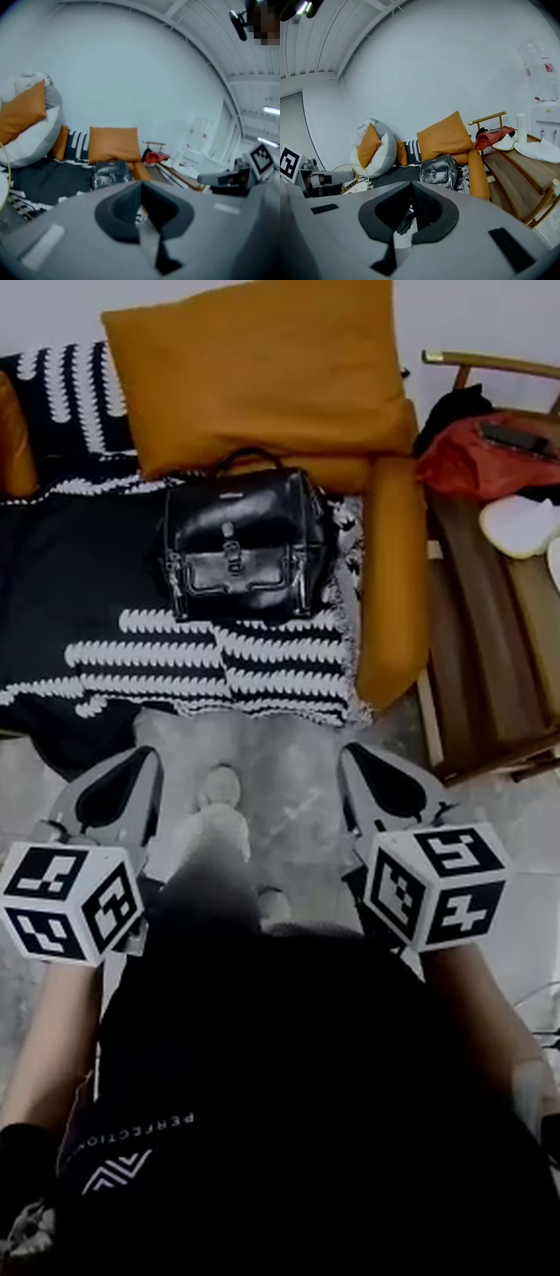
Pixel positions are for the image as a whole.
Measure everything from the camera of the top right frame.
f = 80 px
Could you figure out which of pixel (386, 116) and pixel (482, 164) is farther away? Answer in a sentence.
Answer: Pixel (386, 116) lies farther out.
does the camera sit more than 300 millimeters from the backpack located at (440, 171)
Return a boolean.
Answer: True
How far is pixel (342, 176) from where the picture was taken? A rough figure will do. Answer in a sentence.
Answer: Pixel (342, 176) sits about 109 millimeters away.
Tell me the distance from the camera to pixel (398, 152). A rough figure will do. Tell me briefly.
Answer: About 1056 millimeters.
what is distance of pixel (365, 139) to the camera
A rough figure will do. Tell me briefly.
Answer: About 907 millimeters.
Answer this for the image: pixel (363, 103) closer to the camera than pixel (412, 134)? Return a boolean.
Answer: False
Next, the distance between the backpack located at (440, 171) and pixel (363, 103). A rough figure will do. Tell me briefly.
Answer: Close to 1645 millimeters.
